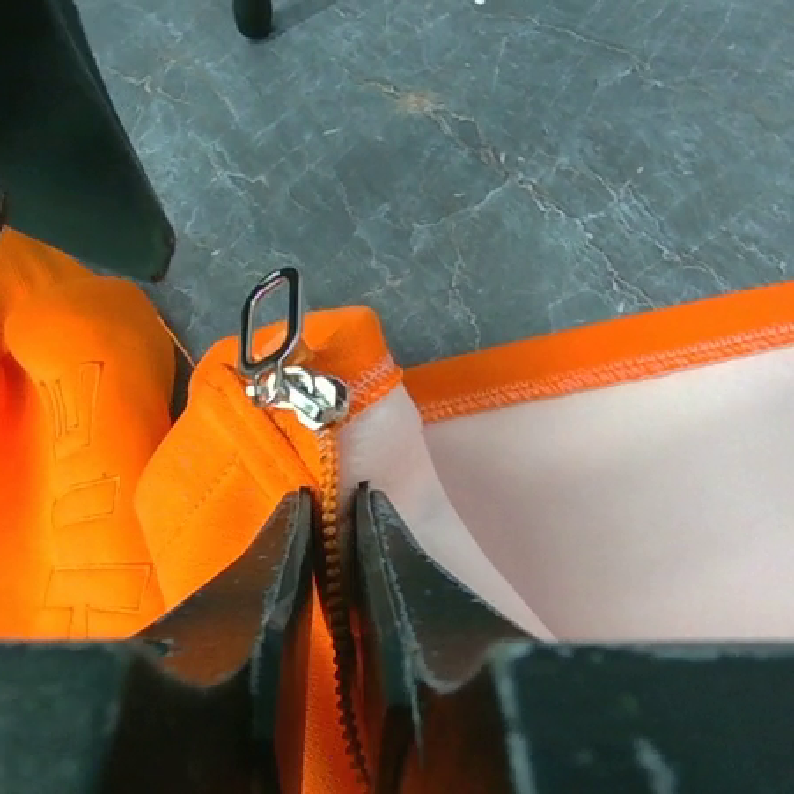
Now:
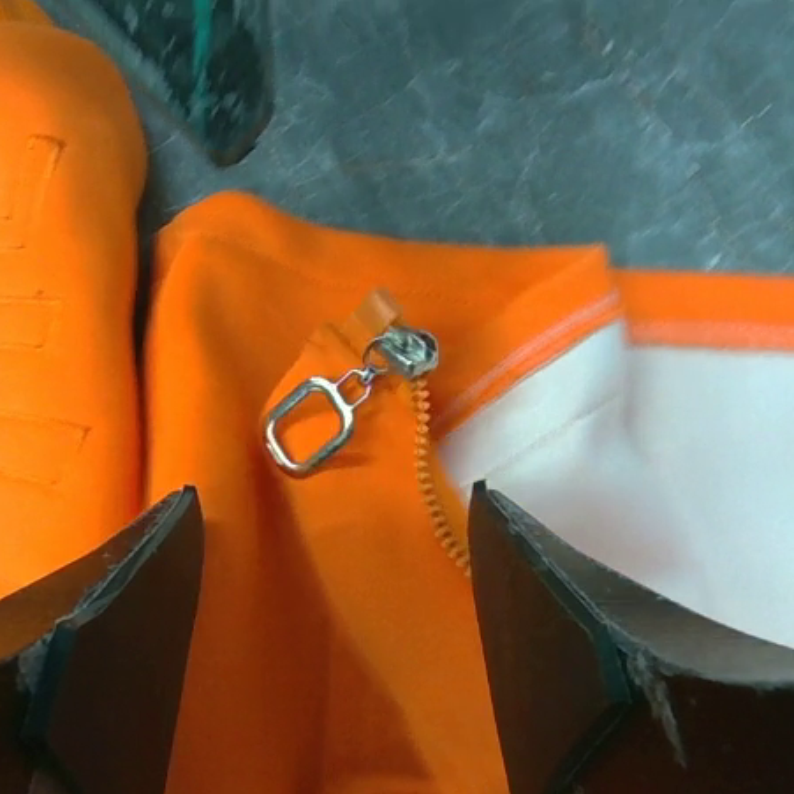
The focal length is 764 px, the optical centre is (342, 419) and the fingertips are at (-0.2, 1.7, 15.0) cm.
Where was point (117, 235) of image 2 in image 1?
[151, 418]
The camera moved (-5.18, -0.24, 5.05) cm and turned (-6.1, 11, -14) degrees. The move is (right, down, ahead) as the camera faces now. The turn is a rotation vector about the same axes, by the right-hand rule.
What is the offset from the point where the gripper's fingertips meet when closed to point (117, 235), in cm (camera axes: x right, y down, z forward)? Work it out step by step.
Match in image 1: (151, 418)
Lens distortion: small
Corrected for the turn = (151, 418) rotated by (6.1, -11, 14) degrees = (1, 265)
Disparity in x = 1 - 117 = -116 px
Pixels from centre = 1 - 342 = -341 px
Depth = (focal length × move right - pixels from centre × move ahead) / disparity = (764 × (-5.18) - (-341) × 5.05) / (-116) = (-3957.52 - (-1722.05)) / (-116) = -2235.47 / (-116) = 19.3 cm
Right of the camera = (x - centre x) × depth / focal length = (117 - 342) × 19.3 / 764 = -5.7 cm
Down from the camera = (y - centre y) × depth / focal length = (235 - 419) × 19.3 / 764 = -4.6 cm
From the fingertips = (right, down, depth) - fingertips = (-5.7, -4.6, 19.3) - (-0.2, 1.7, 15.0) = (-5.5, -6.3, 4.3) cm
If I closed now, would that point be between the fingertips? no
